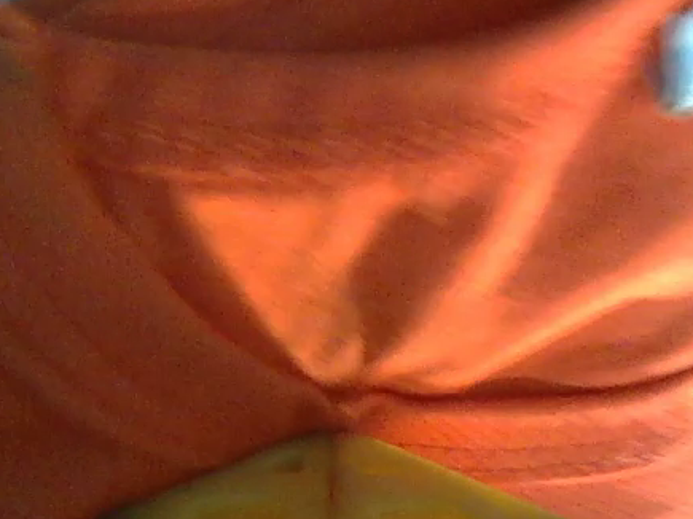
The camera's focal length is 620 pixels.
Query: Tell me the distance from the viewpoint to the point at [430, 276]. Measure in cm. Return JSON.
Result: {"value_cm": 8.3}
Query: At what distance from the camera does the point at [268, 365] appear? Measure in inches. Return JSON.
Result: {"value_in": 3.1}
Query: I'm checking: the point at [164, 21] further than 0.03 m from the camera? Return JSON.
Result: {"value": true}
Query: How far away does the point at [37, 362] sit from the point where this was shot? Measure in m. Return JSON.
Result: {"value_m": 0.068}
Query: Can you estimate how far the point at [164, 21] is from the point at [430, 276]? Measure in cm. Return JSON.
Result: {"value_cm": 4.6}
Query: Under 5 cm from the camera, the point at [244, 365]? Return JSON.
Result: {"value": false}
